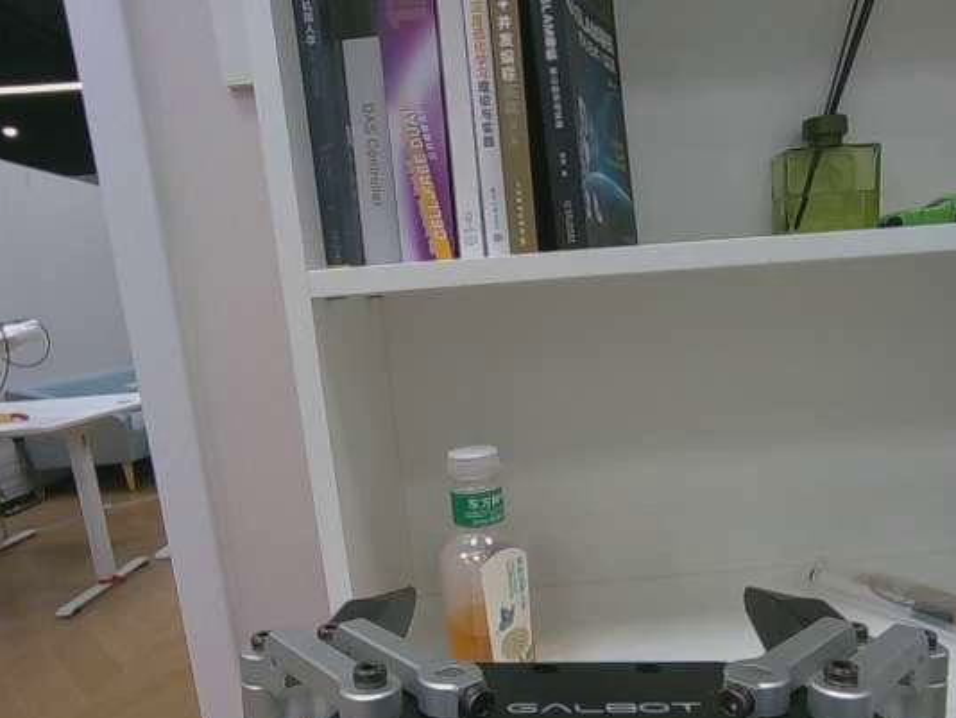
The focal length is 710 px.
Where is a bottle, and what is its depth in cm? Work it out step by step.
Pixel: (826, 179)
Opposite edges: (774, 173), (879, 173)
Size in pixels = 879 - 774 = 105 px
True size ≈ 9.7 cm
Distance = focal length * true size / size in pixels = 710 * 9.7 / 105 = 65.6 cm
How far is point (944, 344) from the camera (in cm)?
73.4
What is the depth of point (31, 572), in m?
3.20
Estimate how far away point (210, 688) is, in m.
0.71
